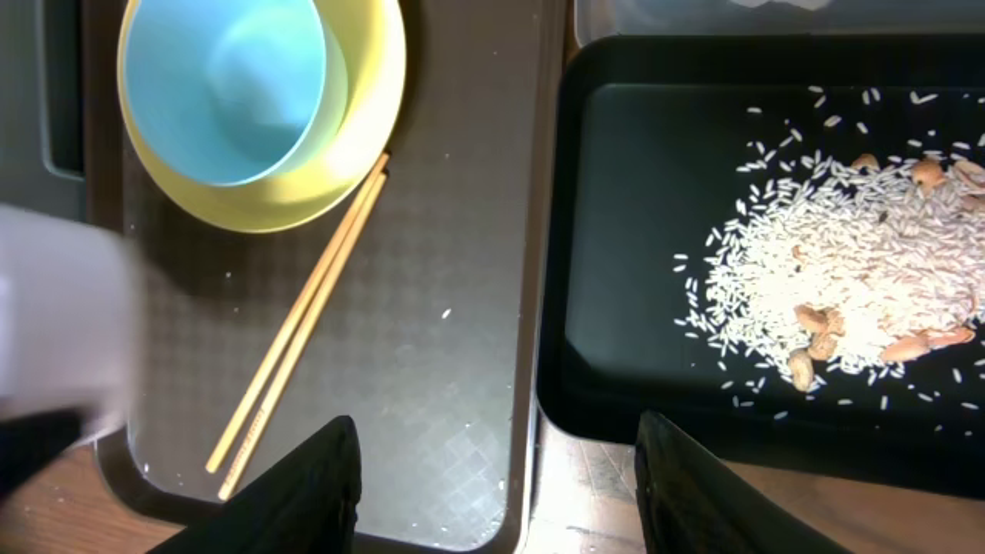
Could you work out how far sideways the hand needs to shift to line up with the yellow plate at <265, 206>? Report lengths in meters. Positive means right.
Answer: -0.136
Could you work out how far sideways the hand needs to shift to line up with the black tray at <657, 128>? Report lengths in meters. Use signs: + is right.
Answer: 0.086
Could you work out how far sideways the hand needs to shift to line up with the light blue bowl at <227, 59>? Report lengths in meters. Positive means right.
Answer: -0.160
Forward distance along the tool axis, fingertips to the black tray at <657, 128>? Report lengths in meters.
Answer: 0.192
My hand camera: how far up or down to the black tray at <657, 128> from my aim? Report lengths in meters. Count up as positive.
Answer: 0.034
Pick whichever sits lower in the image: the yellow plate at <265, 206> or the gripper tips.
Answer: The gripper tips.
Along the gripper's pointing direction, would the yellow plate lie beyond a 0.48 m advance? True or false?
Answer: False.
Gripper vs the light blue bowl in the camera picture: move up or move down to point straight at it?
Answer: up
